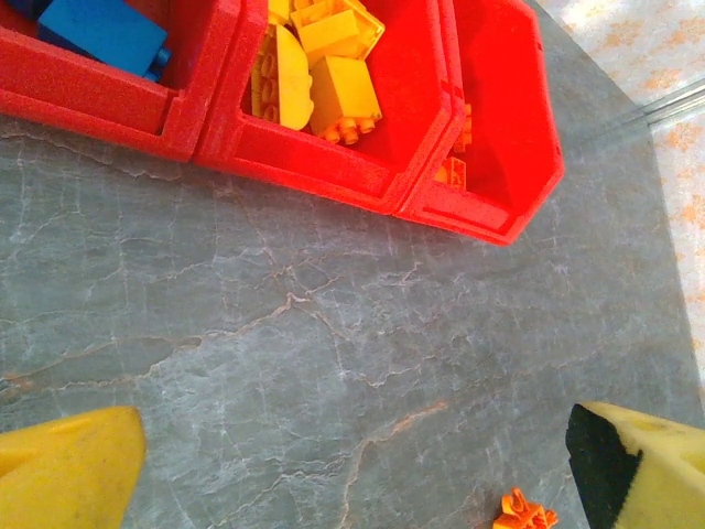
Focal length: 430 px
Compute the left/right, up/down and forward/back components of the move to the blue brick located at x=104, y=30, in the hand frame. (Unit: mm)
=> 102 millimetres left, 82 millimetres up and 129 millimetres forward, gripper frame.
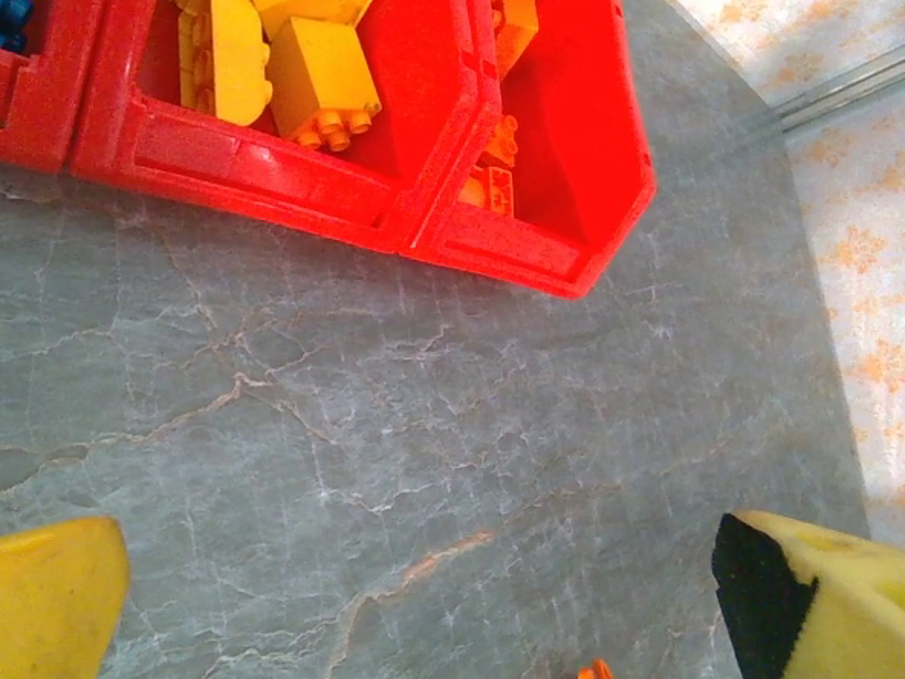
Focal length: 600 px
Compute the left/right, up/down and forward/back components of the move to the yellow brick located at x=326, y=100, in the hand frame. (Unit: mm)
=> 36 millimetres left, 48 millimetres up and 176 millimetres forward, gripper frame.
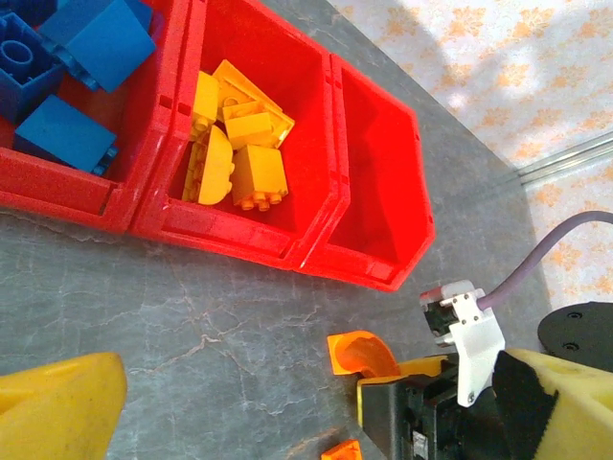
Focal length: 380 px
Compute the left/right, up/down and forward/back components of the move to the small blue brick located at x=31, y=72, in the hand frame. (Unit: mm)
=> 149 millimetres left, 61 millimetres up and 146 millimetres forward, gripper frame.
